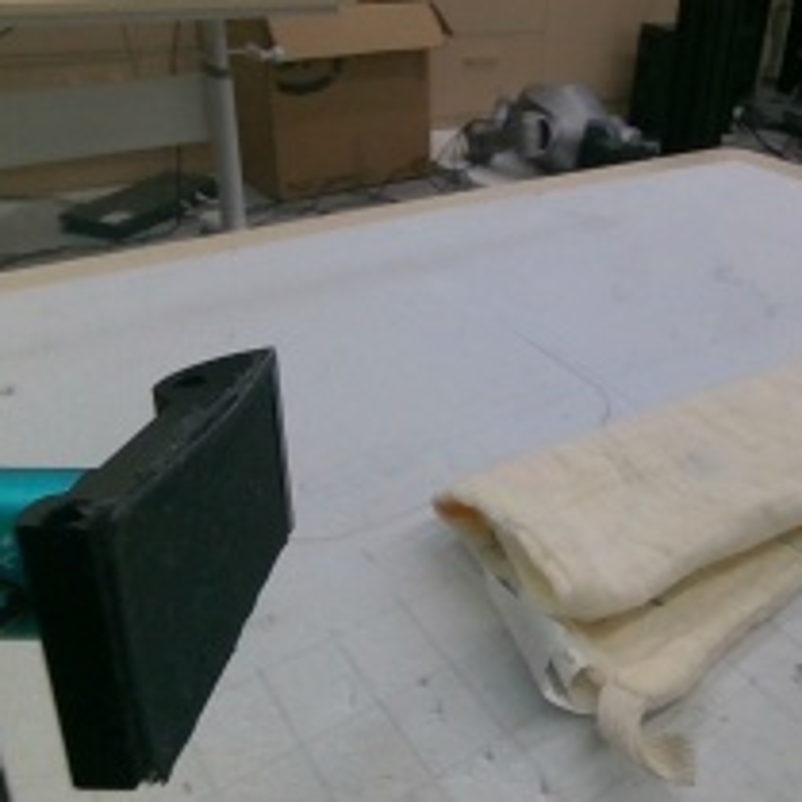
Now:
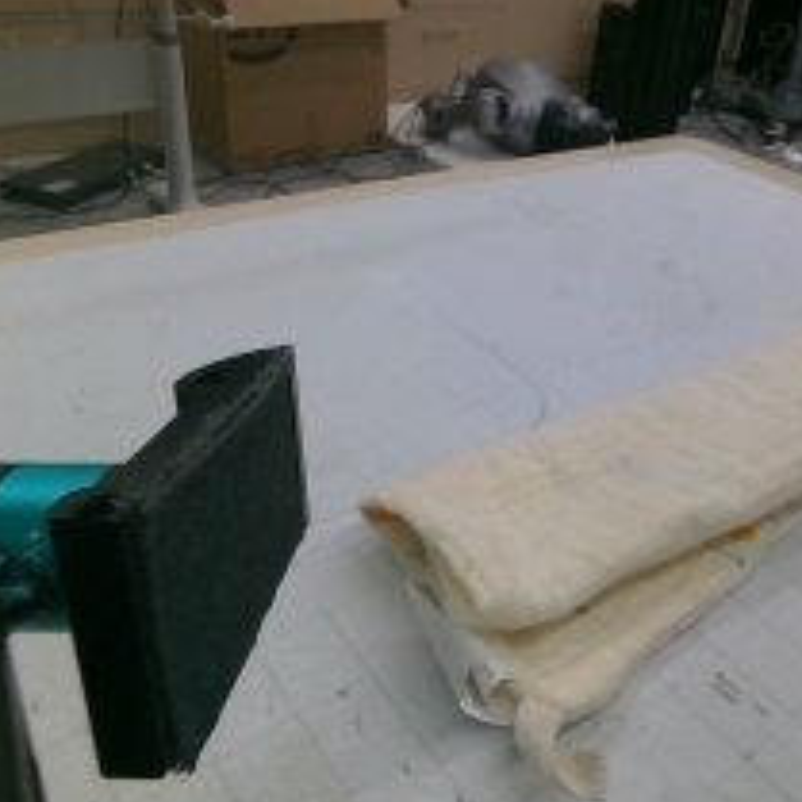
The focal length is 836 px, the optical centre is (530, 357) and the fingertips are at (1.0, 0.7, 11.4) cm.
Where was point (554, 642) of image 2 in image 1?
[632, 633]
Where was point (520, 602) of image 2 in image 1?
[599, 591]
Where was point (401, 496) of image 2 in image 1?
[475, 490]
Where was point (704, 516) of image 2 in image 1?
[778, 508]
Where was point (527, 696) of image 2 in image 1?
[608, 684]
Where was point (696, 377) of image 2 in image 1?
[760, 376]
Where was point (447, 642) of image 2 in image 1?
[526, 632]
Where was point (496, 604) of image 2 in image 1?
[576, 592]
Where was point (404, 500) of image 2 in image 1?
[479, 494]
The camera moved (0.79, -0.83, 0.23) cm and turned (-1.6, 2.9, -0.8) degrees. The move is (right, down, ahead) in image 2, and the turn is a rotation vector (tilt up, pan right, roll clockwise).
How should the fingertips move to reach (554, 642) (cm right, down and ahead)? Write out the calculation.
In image 1: (632, 633)
Lens distortion: small
Corrected for the turn = (632, 633) rotated by (1.6, -2.9, 0.8) degrees = (585, 607)
Disparity in y = 607 - 642 = -35 px
Pixels from centre = 607 - 357 = 250 px
Depth = (focal length × move down - pixels from centre × move ahead) / disparity = (836 × (-0.83) - 250 × 0.23) / (-35) = (-693.88 - 57.5) / (-35) = -751.38 / (-35) = 21.5 cm
Right of the camera = (x - centre x) × depth / focal length = (554 - 530) × 21.5 / 836 = 0.6 cm
Down from the camera = (y - centre y) × depth / focal length = (642 - 357) × 21.5 / 836 = 7.3 cm
Offset = (right, down, depth) - fingertips = (0.6, 7.3, 21.5) - (1.0, 0.7, 11.4) = (-0.4, 6.6, 10.1) cm
Between the fingers? no
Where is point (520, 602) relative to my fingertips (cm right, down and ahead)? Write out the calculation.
In image 1: (599, 591)
Lens distortion: small
Corrected for the turn = (599, 591) rotated by (1.6, -2.9, 0.8) degrees = (553, 566)
Disparity in y = 566 - 602 = -36 px
Pixels from centre = 566 - 357 = 209 px
Depth = (focal length × move down - pixels from centre × move ahead) / disparity = (836 × (-0.83) - 209 × 0.23) / (-36) = (-693.88 - 48.07) / (-36) = -741.95 / (-36) = 20.6 cm
Right of the camera = (x - centre x) × depth / focal length = (520 - 530) × 20.6 / 836 = -0.2 cm
Down from the camera = (y - centre y) × depth / focal length = (602 - 357) × 20.6 / 836 = 6.0 cm
Offset = (right, down, depth) - fingertips = (-0.2, 6.0, 20.6) - (1.0, 0.7, 11.4) = (-1.2, 5.3, 9.2) cm
Between the fingers? no
